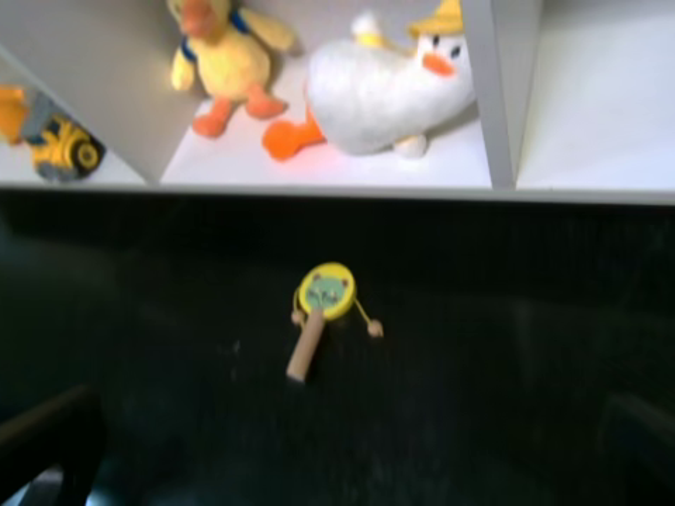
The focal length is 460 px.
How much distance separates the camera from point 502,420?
30.1 centimetres

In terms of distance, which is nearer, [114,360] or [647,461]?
[647,461]

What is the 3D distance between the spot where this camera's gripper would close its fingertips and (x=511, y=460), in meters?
0.24

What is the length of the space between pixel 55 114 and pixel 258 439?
369 mm

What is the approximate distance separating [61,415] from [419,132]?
27.4cm

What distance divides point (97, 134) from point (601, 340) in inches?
16.14

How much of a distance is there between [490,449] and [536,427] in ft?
0.10

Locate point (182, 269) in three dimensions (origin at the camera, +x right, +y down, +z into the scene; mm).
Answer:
(-165, 17, 484)

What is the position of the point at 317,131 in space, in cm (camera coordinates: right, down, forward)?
(-1.6, -9.3, 35.4)

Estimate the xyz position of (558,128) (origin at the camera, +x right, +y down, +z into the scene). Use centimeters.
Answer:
(13.9, -7.8, 29.3)

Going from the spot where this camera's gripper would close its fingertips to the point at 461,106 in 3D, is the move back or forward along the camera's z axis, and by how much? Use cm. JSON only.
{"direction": "forward", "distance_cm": 18.5}

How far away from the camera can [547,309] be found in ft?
1.07

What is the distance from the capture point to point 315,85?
30.3cm

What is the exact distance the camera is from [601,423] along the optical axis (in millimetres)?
81

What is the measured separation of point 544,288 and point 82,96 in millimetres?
382

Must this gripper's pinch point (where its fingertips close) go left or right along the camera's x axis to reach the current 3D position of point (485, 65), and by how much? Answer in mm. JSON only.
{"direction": "right", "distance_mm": 70}

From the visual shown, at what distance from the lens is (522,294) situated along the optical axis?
13.33 inches

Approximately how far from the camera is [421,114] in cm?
29.0

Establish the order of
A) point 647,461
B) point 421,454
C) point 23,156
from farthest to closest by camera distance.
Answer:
1. point 23,156
2. point 421,454
3. point 647,461

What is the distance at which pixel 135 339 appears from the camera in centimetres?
45.9

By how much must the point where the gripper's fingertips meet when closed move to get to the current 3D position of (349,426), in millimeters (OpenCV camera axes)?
(11, 95, 236)

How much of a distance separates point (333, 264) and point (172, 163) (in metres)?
0.18

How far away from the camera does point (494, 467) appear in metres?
0.29

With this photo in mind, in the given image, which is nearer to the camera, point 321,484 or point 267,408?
point 321,484

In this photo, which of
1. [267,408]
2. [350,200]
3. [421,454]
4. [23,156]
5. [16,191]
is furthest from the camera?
[16,191]

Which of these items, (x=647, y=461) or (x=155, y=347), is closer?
(x=647, y=461)

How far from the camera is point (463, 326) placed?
342mm
